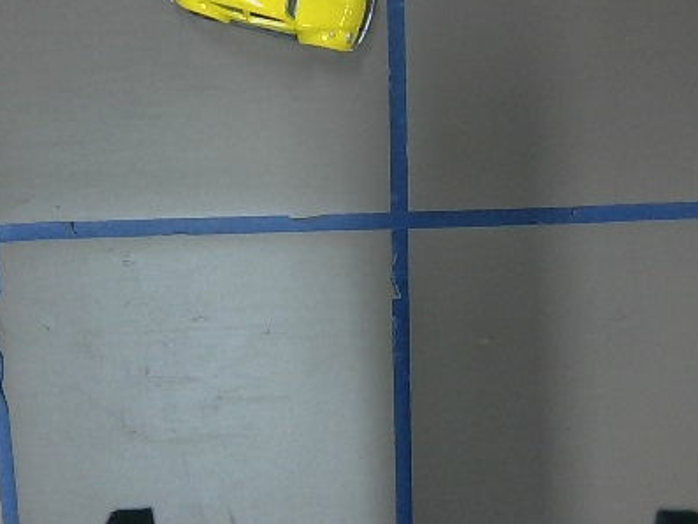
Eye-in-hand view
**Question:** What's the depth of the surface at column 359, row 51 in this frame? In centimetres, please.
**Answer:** 45.8 cm

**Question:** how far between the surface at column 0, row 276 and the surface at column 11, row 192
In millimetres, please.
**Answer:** 50 mm

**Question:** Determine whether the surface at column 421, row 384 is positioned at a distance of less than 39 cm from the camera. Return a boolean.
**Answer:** false

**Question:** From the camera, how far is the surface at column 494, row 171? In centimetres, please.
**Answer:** 47.0 cm

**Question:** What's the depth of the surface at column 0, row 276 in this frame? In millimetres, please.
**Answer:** 476 mm

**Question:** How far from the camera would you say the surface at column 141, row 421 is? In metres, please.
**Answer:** 0.492 m

